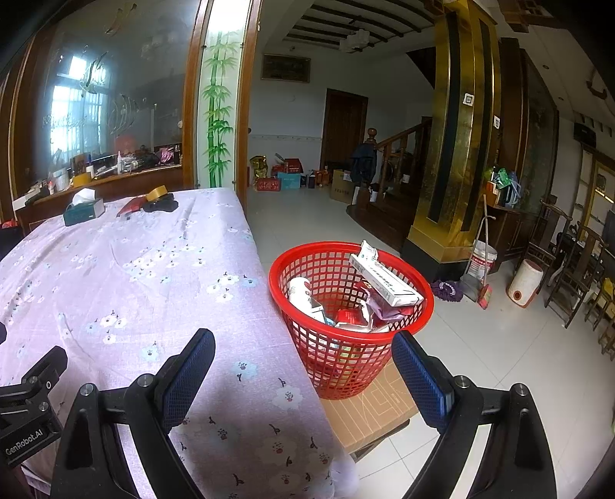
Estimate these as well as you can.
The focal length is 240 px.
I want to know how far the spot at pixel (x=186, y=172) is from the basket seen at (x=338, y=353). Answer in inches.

About 40.4in apart.

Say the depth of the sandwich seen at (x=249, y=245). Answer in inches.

No sandwich in view, so I can't say.

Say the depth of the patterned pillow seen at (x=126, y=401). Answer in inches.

I don't see the patterned pillow anywhere in the frame.

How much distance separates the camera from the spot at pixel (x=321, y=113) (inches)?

Looks like 155.3in.

